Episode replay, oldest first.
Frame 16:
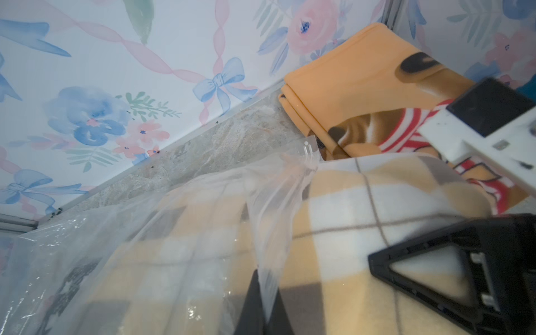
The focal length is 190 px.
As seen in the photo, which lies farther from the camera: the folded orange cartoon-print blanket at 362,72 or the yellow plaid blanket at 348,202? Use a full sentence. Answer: Of the folded orange cartoon-print blanket at 362,72 and the yellow plaid blanket at 348,202, the more remote from the camera is the folded orange cartoon-print blanket.
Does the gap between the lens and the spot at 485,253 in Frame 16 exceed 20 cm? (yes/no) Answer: no
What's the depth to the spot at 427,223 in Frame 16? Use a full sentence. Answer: Seen from the camera, the spot at 427,223 in Frame 16 lies at a depth of 15.0 cm.
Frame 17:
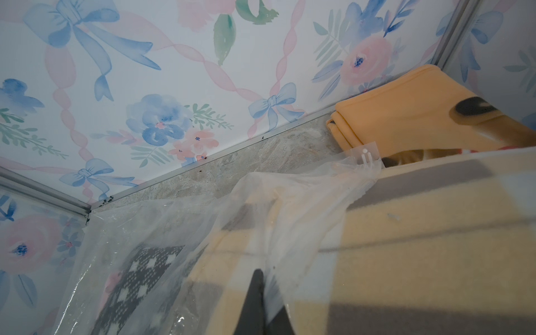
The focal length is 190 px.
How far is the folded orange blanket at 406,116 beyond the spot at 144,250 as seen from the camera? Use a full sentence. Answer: With the spot at 144,250 set to zero depth, the folded orange blanket at 406,116 sits at 6.7 cm.
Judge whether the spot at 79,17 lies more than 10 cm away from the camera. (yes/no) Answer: yes
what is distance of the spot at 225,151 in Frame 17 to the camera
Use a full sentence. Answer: Measured from the camera, the spot at 225,151 in Frame 17 is 58.0 cm away.
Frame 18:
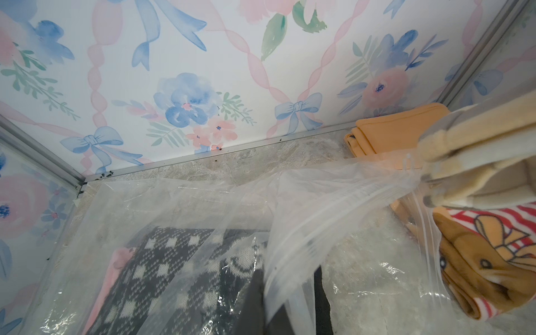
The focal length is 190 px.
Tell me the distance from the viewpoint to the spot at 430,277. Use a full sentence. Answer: The distance between the camera and the spot at 430,277 comes out to 35.2 cm.
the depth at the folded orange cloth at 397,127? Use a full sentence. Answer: The folded orange cloth at 397,127 has a depth from the camera of 51.3 cm.
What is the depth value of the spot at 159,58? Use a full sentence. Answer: The distance from the camera to the spot at 159,58 is 39.4 cm.
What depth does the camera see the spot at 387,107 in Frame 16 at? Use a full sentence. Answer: The photo places the spot at 387,107 in Frame 16 at a depth of 37.1 cm.
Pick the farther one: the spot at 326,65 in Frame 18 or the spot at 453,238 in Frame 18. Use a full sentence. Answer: Of the spot at 326,65 in Frame 18 and the spot at 453,238 in Frame 18, the more remote from the camera is the spot at 326,65 in Frame 18.
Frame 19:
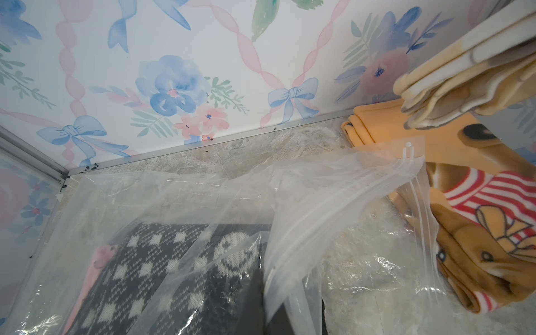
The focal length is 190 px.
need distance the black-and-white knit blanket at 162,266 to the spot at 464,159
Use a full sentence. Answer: The straight-line distance between the black-and-white knit blanket at 162,266 and the spot at 464,159 is 62.0 cm.
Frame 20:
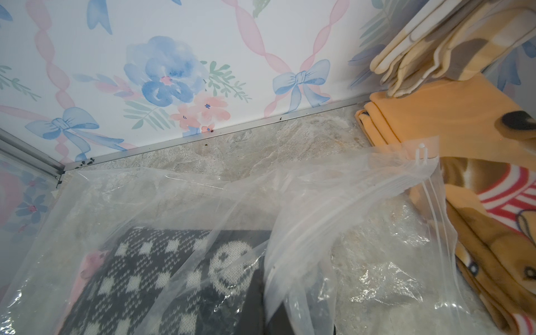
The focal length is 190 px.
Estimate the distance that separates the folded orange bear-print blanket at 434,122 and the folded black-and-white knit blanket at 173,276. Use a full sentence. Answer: The distance of the folded orange bear-print blanket at 434,122 from the folded black-and-white knit blanket at 173,276 is about 55.4 cm.
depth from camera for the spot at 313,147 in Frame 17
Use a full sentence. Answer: The distance between the lens and the spot at 313,147 in Frame 17 is 50.5 cm.
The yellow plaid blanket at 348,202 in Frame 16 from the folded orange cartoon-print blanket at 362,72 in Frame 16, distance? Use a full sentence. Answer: The real-world distance between the yellow plaid blanket at 348,202 in Frame 16 and the folded orange cartoon-print blanket at 362,72 in Frame 16 is approximately 36.4 cm.
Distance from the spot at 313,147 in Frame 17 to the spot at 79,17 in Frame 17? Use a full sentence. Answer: The 3D distance between the spot at 79,17 in Frame 17 and the spot at 313,147 in Frame 17 comes to 51.4 cm.
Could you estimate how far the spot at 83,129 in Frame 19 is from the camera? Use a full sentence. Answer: Relative to the camera, the spot at 83,129 in Frame 19 sits at a depth of 46.3 cm.
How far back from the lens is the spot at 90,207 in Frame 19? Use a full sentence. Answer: The spot at 90,207 in Frame 19 has a depth from the camera of 45.0 cm.
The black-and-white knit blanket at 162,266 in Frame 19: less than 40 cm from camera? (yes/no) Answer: yes
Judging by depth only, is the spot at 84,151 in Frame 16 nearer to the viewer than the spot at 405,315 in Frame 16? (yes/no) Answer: no
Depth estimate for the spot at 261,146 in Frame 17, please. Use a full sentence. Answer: Along the camera's viewing axis, the spot at 261,146 in Frame 17 is 55.2 cm out.
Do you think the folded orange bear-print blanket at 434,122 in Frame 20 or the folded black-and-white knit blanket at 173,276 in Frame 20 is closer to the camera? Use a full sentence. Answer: Of the folded black-and-white knit blanket at 173,276 in Frame 20 and the folded orange bear-print blanket at 434,122 in Frame 20, the one nearer the lens is the folded black-and-white knit blanket.
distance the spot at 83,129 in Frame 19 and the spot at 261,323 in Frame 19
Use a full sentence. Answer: The direct distance between the spot at 83,129 in Frame 19 and the spot at 261,323 in Frame 19 works out to 61.5 cm.
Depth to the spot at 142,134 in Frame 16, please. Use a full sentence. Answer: The camera sees the spot at 142,134 in Frame 16 at a depth of 50.0 cm.
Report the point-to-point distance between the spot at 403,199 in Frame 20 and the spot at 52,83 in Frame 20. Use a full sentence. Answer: In the real scene, the spot at 403,199 in Frame 20 and the spot at 52,83 in Frame 20 are separated by 71.8 cm, point to point.
